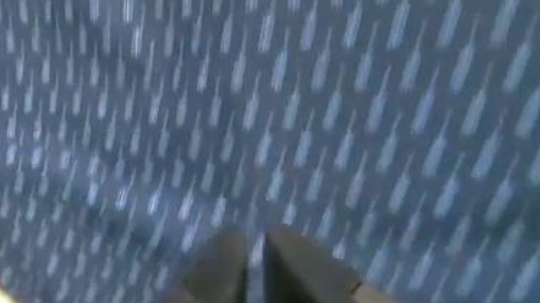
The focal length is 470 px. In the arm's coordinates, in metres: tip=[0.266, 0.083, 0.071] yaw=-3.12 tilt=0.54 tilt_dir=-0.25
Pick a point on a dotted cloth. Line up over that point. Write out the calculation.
Dotted cloth: pixel (322, 72)
Going straight down, the gripper lands at: (344, 173)
Error right in the picture ~ -0.009 m
Error up in the picture ~ 0.037 m
Picture right, in the arm's axes = (cos(yaw), sin(yaw)) = (cos(-3.12), sin(-3.12)) = (-1.000, -0.022)
Picture up, in the arm's axes = (-sin(yaw), cos(yaw)) = (0.022, -1.000)
Move = error right * picture right + error up * picture up = -0.009 * (-1.000, -0.022) + 0.037 * (0.022, -1.000) = (0.010, -0.037) m
Target = tip + move = (0.266, 0.083) + (0.010, -0.037) = (0.276, 0.046) m
Distance to move = sqrt(0.010**2 + (-0.037)**2) = 0.038 m
Lined up to begin with (within 0.02 m)? 0.038 >= 0.02, so no
